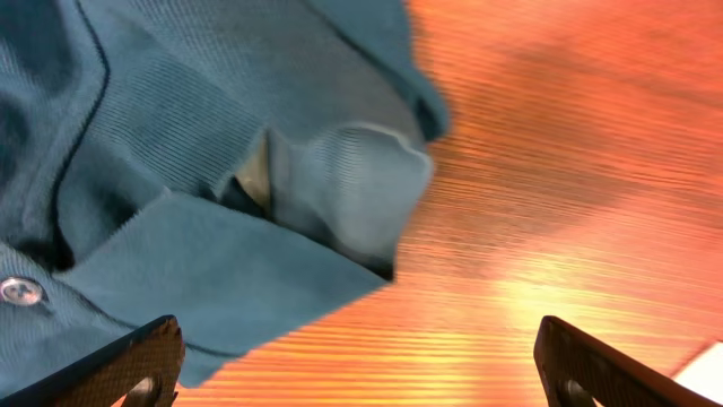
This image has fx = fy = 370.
Taken left-right from the claw, the blue fabric at (151,85) is located 9.4 centimeters left.
Moving straight along its axis, the tool tip reaches the level of the blue fabric at (151,85) after 10.0 centimeters.
